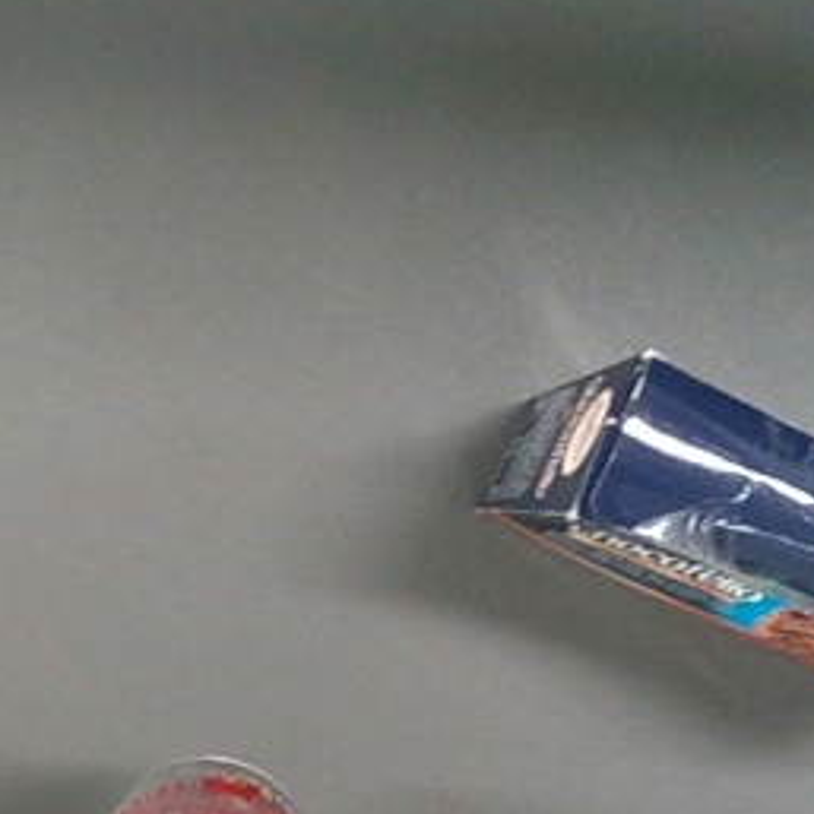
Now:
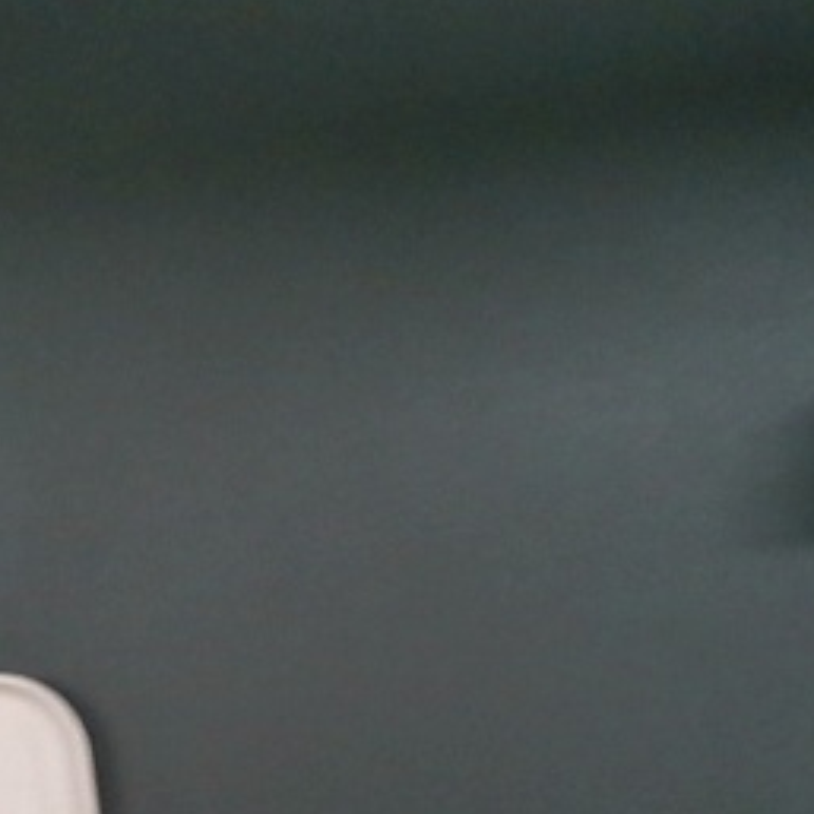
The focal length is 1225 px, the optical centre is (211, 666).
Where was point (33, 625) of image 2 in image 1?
out of view
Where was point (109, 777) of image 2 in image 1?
out of view
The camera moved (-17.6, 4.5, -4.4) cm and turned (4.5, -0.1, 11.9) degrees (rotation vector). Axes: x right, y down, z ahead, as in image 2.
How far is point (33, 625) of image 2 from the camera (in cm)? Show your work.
Match in image 1: out of view, so can't triangulate
Depth ≈ 46.7 cm
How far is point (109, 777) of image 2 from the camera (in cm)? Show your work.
Match in image 1: out of view, so can't triangulate
Depth ≈ 46.9 cm
